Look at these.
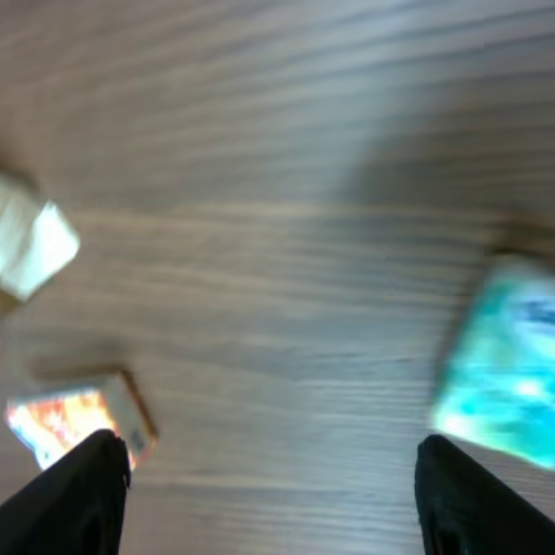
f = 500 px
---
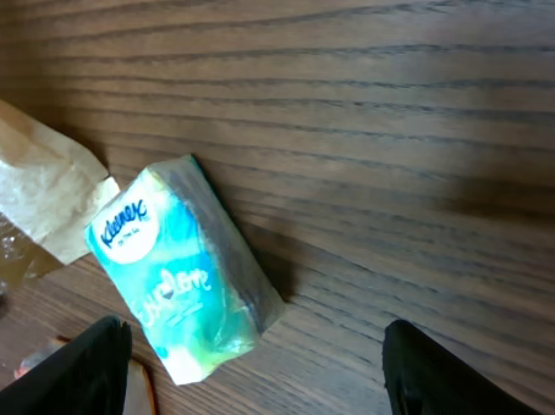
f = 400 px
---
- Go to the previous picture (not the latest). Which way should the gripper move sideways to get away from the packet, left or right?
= left
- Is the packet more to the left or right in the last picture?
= left
